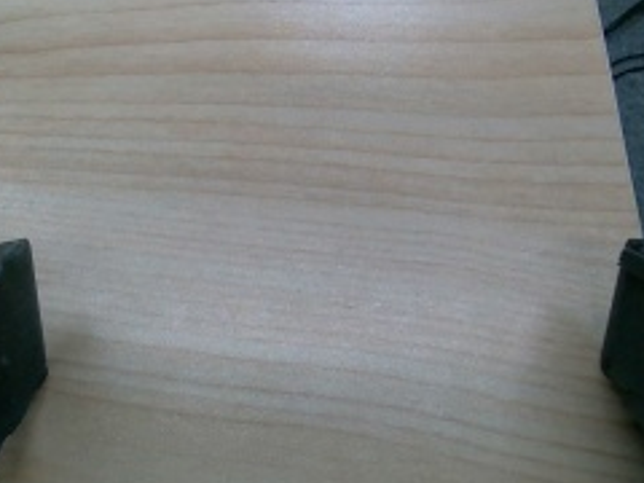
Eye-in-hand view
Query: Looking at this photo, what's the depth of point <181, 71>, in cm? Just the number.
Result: 12.1
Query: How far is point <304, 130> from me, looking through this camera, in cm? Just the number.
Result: 11.6
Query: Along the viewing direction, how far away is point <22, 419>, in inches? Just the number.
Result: 3.5
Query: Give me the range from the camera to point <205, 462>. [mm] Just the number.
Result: 89
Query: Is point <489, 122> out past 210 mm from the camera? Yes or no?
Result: No.
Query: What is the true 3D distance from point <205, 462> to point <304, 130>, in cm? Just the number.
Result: 6.4
